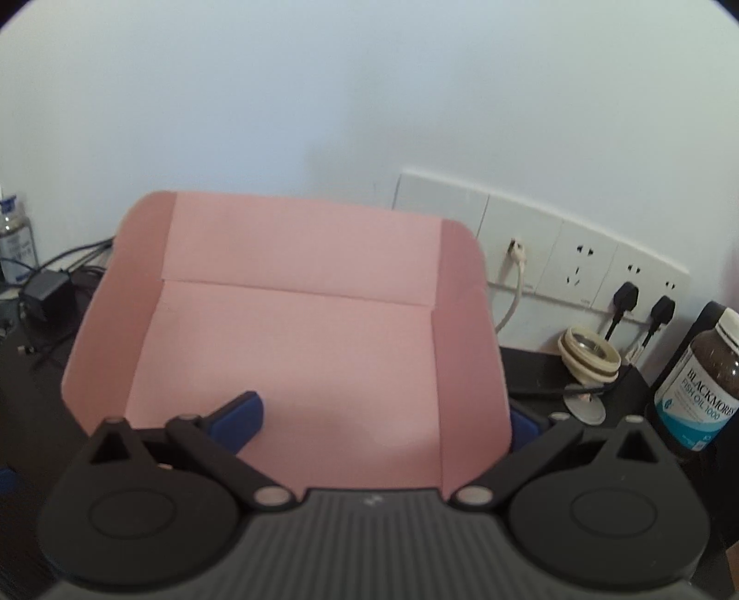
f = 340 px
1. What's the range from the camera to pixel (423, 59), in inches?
12.7 in
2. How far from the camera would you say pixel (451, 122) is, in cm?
36.4 cm
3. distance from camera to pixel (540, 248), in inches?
17.2 in
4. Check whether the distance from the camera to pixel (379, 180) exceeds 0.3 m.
Yes
